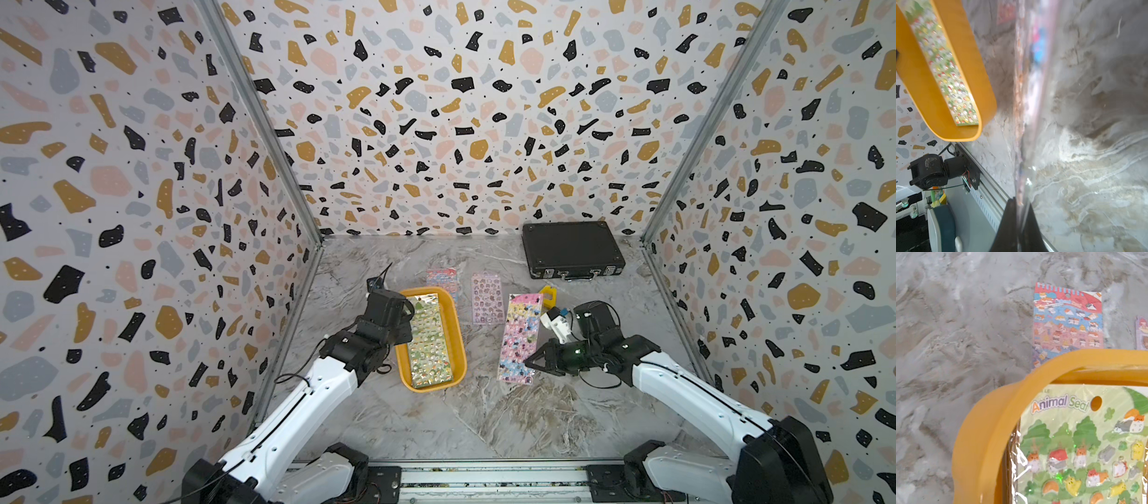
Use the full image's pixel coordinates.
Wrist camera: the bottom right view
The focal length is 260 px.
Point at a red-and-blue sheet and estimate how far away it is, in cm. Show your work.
Position in the image: (1068, 322)
Opposite edges: (1033, 325), (1103, 322)
Apparent span = √((1103 − 1033)² + (325 − 322)²) = 70 px
Physical span ≈ 9.5 cm
Depth = focal length × physical span / apparent span = 260 × 9.5 / 70 = 35.3 cm
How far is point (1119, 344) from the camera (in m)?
0.34
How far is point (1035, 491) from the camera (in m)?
0.14
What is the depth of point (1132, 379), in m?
0.15
